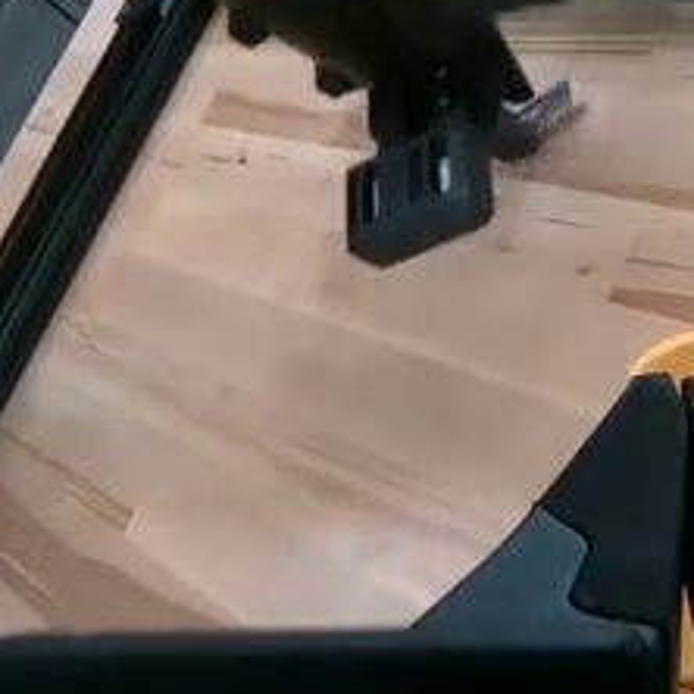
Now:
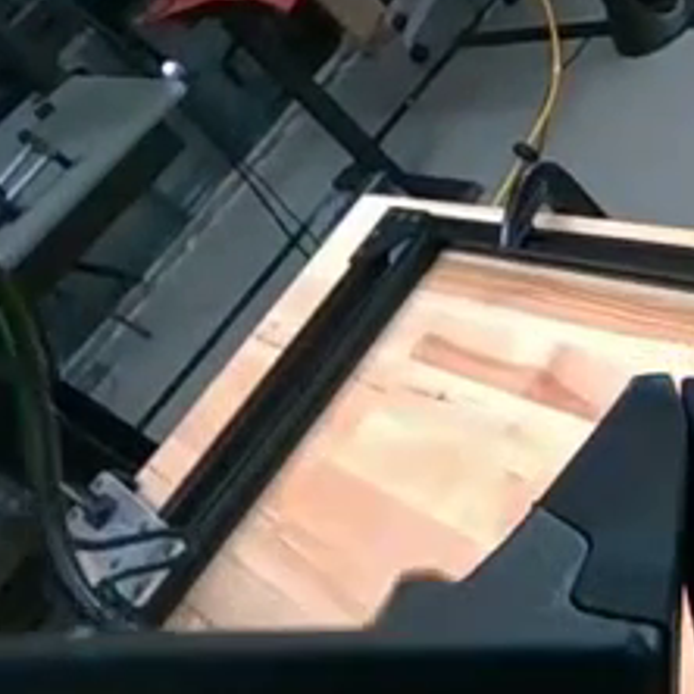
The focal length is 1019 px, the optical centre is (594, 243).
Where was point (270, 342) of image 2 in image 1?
[43, 130]
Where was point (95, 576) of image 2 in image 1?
out of view
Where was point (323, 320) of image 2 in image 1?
[96, 96]
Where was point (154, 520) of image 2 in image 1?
out of view
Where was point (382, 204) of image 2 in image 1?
out of view
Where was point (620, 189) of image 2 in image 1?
out of view
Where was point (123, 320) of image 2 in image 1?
out of view
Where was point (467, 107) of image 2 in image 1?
out of view
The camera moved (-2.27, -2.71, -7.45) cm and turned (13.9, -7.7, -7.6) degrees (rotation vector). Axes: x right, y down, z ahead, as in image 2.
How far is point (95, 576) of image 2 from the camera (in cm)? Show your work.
Same point in image 1: out of view, so can't triangulate
Estimated depth ~ 72.0 cm
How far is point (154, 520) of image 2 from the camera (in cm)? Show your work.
Same point in image 1: out of view, so can't triangulate
Estimated depth ~ 73.8 cm
